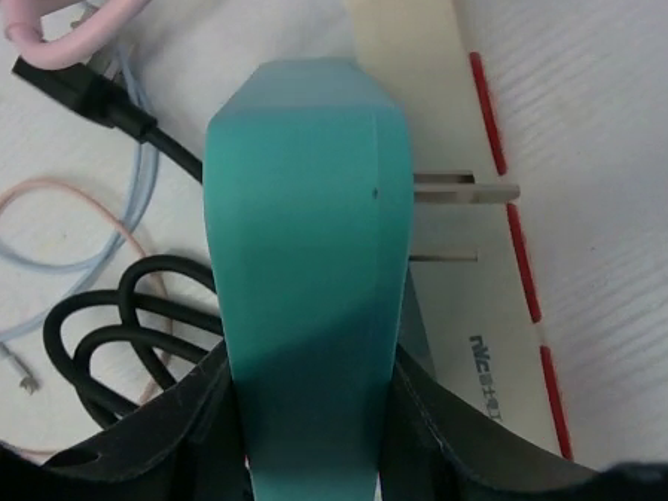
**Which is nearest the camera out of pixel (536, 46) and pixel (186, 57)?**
Looks like pixel (536, 46).

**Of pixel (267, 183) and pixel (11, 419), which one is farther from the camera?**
Pixel (11, 419) is the more distant one.

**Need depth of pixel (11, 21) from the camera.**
That's 166 mm.

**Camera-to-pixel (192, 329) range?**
The camera is 242 mm from pixel (192, 329).

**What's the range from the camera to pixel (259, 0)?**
It's roughly 217 mm from the lens.

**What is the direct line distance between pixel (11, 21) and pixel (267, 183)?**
My estimate is 125 mm.

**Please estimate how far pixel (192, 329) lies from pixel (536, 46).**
It's about 165 mm.

